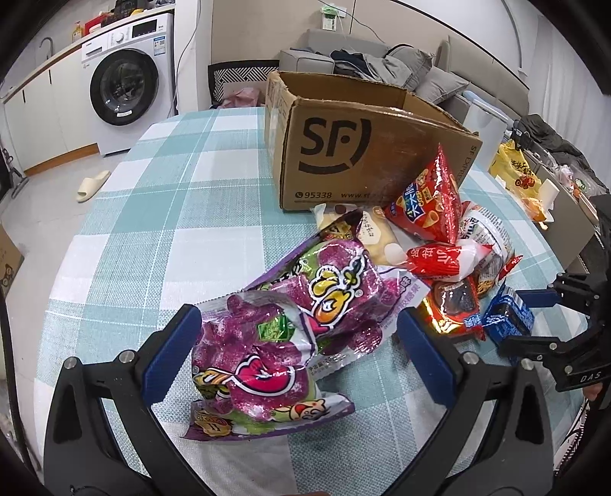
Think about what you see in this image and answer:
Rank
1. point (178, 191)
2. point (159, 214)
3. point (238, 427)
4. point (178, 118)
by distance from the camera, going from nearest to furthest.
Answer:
point (238, 427), point (159, 214), point (178, 191), point (178, 118)

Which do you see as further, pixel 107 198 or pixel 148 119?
pixel 148 119

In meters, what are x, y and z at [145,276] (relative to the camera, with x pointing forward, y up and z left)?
(0.154, -0.029, 0.120)

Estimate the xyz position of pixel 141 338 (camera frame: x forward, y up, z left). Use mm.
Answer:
(121, -67, 106)

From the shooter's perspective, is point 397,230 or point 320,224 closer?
point 320,224

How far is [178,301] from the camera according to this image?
0.478 feet

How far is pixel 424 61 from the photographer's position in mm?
1095

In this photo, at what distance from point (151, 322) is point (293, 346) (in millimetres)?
107

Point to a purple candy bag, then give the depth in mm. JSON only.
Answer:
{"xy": [290, 336], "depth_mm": 94}

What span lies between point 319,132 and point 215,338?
14.8cm

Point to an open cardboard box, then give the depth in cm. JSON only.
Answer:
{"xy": [367, 153], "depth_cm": 17.6}

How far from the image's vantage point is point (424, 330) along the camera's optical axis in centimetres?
8.8

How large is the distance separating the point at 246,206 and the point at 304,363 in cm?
16.4

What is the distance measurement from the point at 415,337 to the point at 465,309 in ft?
0.230

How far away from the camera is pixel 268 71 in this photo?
151.4 cm

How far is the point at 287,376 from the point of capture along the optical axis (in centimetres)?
8.0

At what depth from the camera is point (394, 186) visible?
0.678 ft

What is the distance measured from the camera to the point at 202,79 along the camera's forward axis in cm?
118.1

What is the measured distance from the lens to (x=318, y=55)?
1008mm
